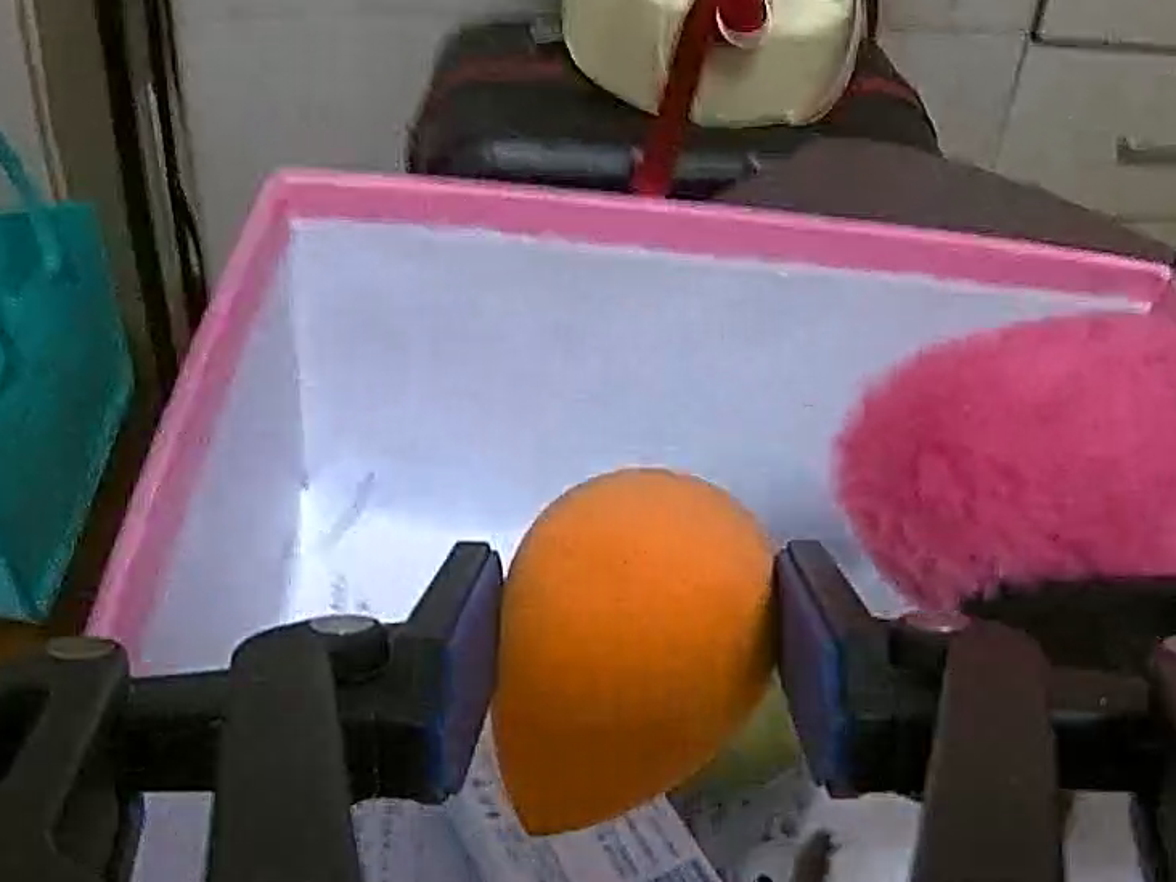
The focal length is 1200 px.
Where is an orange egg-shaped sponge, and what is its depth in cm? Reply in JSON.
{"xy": [635, 616], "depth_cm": 13.6}
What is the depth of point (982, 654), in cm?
9.8
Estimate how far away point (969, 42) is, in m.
0.969
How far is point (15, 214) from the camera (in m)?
0.865
